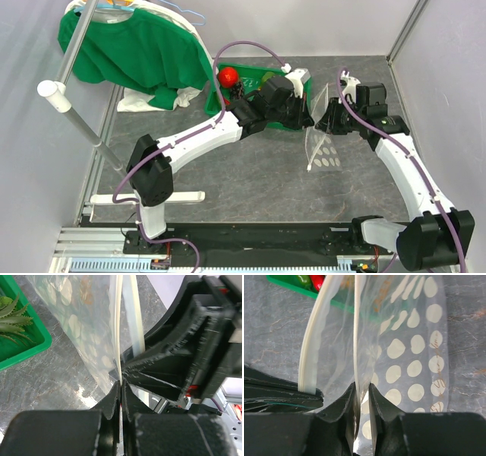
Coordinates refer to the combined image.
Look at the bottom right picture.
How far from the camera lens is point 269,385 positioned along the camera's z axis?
0.103 meters

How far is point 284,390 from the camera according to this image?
0.108m

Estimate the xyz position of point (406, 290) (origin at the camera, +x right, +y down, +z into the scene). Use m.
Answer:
(0.079, -0.144, 0.279)

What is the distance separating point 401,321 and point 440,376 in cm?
13.3

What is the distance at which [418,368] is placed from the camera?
0.298 m

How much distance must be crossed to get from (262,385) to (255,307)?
0.532 metres

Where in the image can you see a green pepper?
(302, 280)

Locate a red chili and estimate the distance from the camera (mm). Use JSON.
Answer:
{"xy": [318, 281], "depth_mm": 326}

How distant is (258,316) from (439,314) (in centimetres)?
54.3

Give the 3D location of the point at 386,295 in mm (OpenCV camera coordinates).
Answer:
(41, -132, 275)

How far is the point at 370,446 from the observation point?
35.4 cm

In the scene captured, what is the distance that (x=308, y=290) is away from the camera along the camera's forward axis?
366 millimetres

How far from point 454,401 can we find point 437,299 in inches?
7.69

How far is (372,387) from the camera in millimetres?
129

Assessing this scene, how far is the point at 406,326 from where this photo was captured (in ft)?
0.982

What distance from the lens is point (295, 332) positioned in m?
0.426

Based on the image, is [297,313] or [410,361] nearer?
[410,361]

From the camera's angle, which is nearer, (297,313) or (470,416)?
(470,416)

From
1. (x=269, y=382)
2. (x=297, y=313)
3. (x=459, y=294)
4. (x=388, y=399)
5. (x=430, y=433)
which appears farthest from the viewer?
(x=297, y=313)
